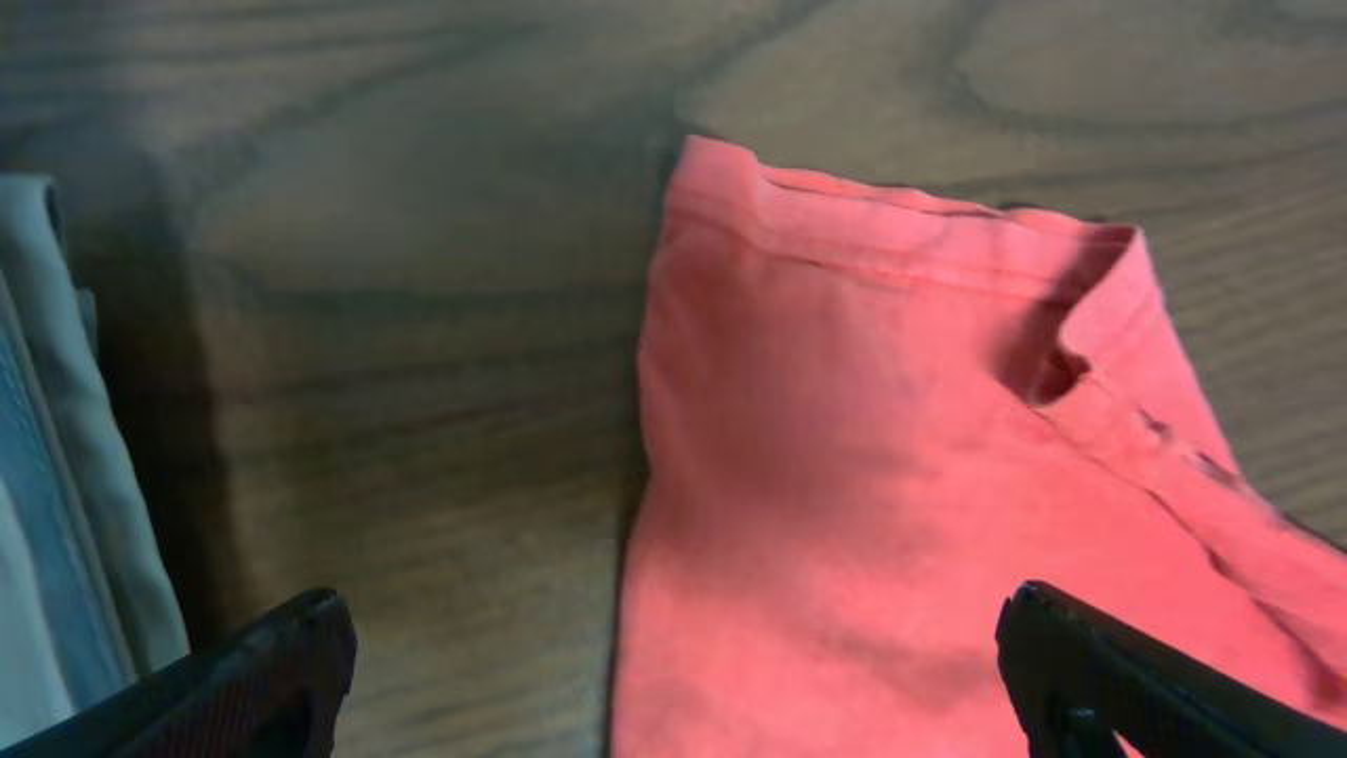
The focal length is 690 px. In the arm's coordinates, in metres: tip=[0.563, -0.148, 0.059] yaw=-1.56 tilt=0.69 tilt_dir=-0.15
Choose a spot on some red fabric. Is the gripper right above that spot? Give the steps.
Red fabric: pixel (933, 434)
Where the gripper would land: (638, 587)
Gap right in the image ≈ 0.072 m
Gap up in the image ≈ 0.036 m
Image right, in the arm's axes = (cos(yaw), sin(yaw)) = (cos(-1.56), sin(-1.56)) = (0.011, -1.000)
Image up, in the arm's axes = (-sin(yaw), cos(yaw)) = (1.000, 0.011)
Move = gap right × image right + gap up × image up = 0.072 × (0.011, -1.000) + 0.036 × (1.000, 0.011) = (0.037, -0.072) m
Goal = tip + move = (0.563, -0.148) + (0.037, -0.072) = (0.600, -0.220) m
Distance to move = √(0.037² + (-0.072)²) = 0.081 m
Lined up (within 0.02 m)? 0.081 ≥ 0.02, so no
